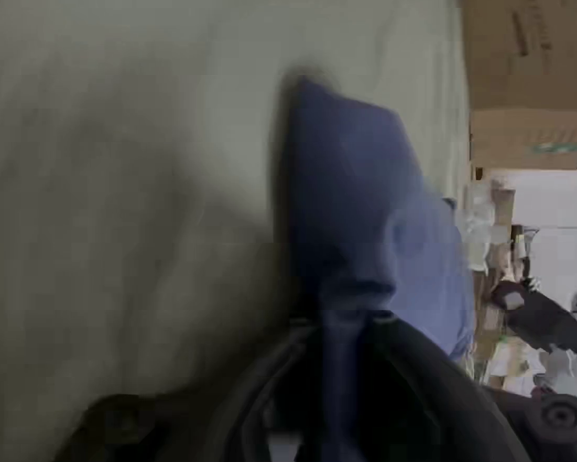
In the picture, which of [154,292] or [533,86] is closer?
[154,292]

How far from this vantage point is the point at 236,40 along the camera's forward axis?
0.312 feet

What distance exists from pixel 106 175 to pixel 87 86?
2.4 cm

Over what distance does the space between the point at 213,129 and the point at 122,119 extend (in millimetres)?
32

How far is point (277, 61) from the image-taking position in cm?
11.4

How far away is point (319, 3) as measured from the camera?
0.428 feet

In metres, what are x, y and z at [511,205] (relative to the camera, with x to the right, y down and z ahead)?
(1.354, -0.105, 1.479)

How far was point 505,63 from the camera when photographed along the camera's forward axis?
0.617m

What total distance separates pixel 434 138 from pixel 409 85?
0.412ft

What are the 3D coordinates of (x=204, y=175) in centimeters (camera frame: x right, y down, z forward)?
(-2.8, -1.7, 9.5)

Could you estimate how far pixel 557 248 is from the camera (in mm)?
2247

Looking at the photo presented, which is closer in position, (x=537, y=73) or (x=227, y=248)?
(x=227, y=248)

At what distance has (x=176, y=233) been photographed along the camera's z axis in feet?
0.296

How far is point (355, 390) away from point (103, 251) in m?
0.088

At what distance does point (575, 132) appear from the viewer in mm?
595

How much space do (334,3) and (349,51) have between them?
0.107ft

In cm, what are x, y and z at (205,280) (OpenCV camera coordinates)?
(-2.9, 1.7, 10.1)

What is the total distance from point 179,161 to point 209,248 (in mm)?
31

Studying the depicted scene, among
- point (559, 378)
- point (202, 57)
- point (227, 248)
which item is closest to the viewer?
point (202, 57)

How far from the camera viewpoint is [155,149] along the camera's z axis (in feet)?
0.265

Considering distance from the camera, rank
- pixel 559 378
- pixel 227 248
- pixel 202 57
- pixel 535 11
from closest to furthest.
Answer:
pixel 202 57
pixel 227 248
pixel 559 378
pixel 535 11

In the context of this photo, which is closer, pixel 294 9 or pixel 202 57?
pixel 202 57

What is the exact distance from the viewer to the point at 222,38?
9.0 cm
